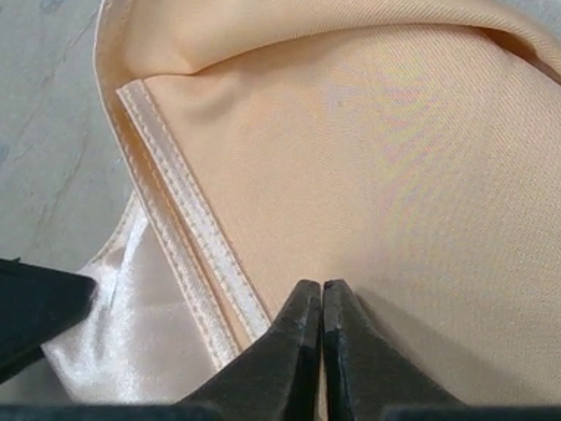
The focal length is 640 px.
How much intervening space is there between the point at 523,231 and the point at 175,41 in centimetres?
10.5

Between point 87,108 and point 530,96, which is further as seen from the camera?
point 87,108

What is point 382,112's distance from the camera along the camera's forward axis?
0.143 m

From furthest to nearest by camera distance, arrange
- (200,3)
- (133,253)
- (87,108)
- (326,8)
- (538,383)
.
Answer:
(87,108) > (133,253) > (200,3) > (326,8) > (538,383)

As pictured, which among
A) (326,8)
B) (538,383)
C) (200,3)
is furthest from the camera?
(200,3)

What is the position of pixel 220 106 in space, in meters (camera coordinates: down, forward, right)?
(-0.028, 0.174, -0.016)

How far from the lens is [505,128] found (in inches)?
4.91

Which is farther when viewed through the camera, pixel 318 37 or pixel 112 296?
pixel 112 296

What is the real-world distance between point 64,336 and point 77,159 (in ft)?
0.243

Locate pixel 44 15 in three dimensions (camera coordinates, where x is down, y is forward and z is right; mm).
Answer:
(-78, 264, -94)

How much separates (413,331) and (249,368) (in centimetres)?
5.6

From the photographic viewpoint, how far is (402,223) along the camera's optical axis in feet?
0.458

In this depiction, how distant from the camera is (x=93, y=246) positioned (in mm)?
223

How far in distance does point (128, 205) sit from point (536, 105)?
130mm

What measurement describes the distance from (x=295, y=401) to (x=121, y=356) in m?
0.112

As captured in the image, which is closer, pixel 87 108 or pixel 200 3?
pixel 200 3

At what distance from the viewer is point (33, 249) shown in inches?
9.74

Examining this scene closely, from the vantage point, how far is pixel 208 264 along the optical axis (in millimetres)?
170

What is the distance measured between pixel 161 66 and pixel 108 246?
0.190 feet

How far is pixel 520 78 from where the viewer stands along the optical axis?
123mm

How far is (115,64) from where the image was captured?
18.3cm

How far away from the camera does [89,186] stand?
22.9 cm

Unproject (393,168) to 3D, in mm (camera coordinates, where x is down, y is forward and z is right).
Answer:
(-9, 141, 25)
